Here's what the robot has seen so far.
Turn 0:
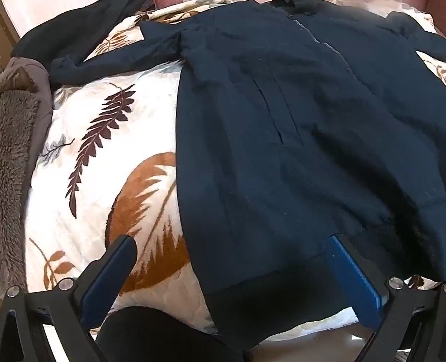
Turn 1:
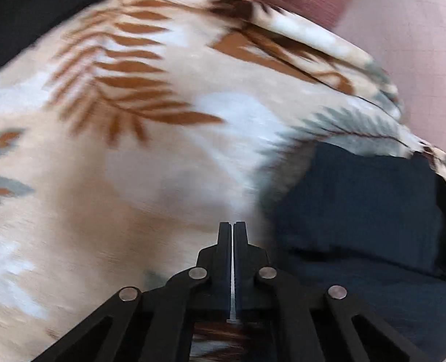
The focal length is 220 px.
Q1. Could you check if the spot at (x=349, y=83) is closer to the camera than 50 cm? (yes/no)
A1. Yes

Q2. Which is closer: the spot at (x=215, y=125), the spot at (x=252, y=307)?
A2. spot at (x=252, y=307)

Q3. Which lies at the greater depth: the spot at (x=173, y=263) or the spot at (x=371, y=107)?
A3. spot at (x=371, y=107)

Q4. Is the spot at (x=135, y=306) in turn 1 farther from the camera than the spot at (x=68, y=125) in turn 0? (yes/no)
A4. No

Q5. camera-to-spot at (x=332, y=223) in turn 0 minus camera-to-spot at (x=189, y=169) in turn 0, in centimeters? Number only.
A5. -4.5

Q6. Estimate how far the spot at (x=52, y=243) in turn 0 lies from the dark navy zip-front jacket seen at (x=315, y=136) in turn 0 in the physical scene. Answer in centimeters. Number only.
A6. 29.1

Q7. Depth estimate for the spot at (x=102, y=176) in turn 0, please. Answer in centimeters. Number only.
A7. 20.9

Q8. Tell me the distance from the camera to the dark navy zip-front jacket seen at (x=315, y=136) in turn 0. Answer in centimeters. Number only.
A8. 18.5

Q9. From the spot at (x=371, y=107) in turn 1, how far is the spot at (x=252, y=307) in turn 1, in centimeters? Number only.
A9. 25.9

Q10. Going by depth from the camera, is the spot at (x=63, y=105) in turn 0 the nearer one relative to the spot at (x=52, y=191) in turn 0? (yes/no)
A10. No

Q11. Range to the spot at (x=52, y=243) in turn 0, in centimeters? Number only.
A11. 18.5

